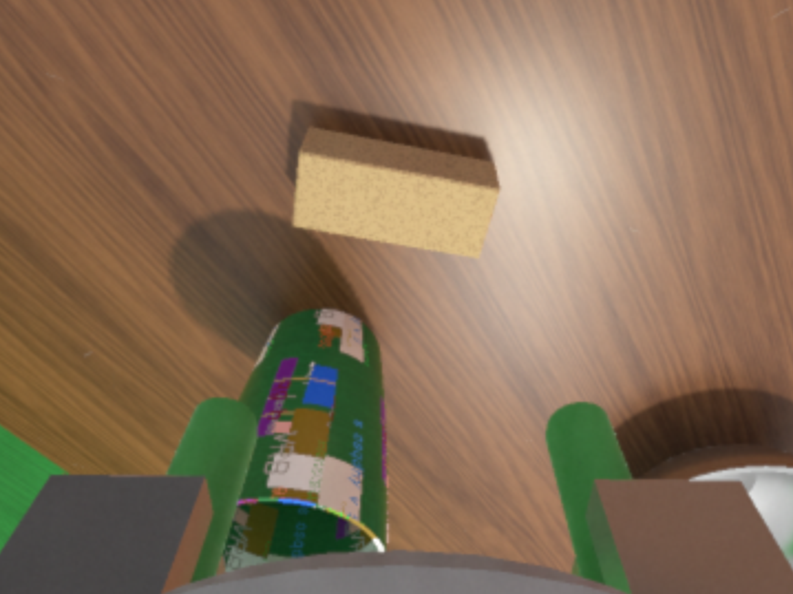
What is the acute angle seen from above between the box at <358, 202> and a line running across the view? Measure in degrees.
about 10 degrees
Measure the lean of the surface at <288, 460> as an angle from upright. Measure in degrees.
about 2 degrees
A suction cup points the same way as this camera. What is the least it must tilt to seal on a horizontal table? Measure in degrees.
about 38 degrees
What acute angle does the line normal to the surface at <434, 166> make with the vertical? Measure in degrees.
about 89 degrees
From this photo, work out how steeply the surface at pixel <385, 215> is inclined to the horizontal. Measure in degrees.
about 0 degrees
